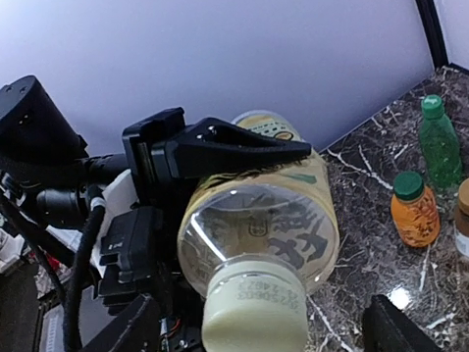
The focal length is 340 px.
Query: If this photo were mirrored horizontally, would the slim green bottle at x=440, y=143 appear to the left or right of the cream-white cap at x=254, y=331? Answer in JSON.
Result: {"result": "left"}
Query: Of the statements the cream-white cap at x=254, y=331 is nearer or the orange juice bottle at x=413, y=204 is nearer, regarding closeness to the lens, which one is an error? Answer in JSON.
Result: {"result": "the orange juice bottle is nearer"}
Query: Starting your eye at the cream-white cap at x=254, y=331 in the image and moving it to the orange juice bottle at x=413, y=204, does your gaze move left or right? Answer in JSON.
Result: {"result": "right"}
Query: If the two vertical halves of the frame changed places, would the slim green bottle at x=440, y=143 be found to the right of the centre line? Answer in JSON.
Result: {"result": "no"}
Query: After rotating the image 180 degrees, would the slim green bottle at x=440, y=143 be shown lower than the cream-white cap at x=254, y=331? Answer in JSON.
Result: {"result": "yes"}
